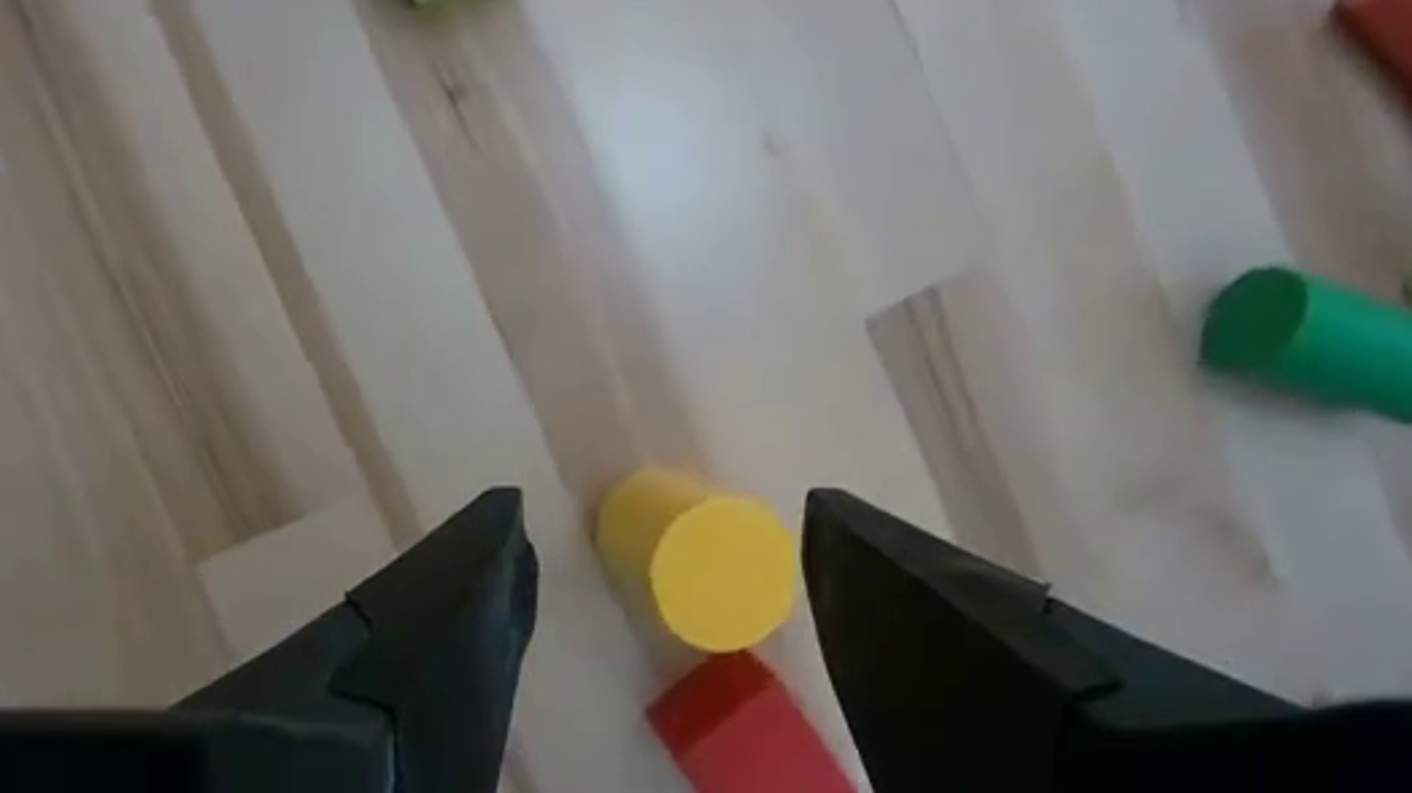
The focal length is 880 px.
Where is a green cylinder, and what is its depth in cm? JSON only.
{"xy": [1308, 335], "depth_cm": 22.1}
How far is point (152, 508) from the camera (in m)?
0.199
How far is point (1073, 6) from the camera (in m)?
0.241
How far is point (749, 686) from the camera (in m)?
0.199
